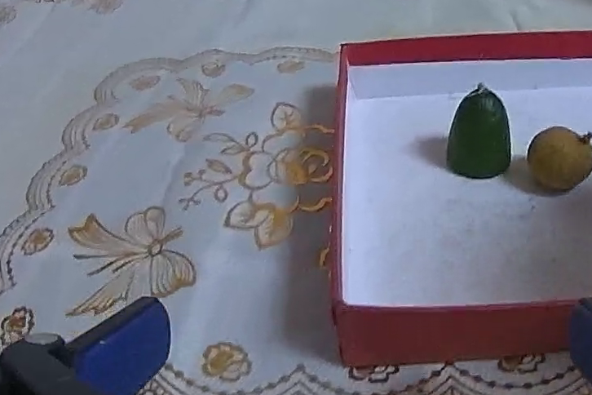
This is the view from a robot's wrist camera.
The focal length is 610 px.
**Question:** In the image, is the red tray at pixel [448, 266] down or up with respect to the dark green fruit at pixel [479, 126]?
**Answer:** Down

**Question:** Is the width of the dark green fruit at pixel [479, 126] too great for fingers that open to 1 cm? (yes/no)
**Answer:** Yes

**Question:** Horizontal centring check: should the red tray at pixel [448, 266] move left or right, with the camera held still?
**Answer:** Left

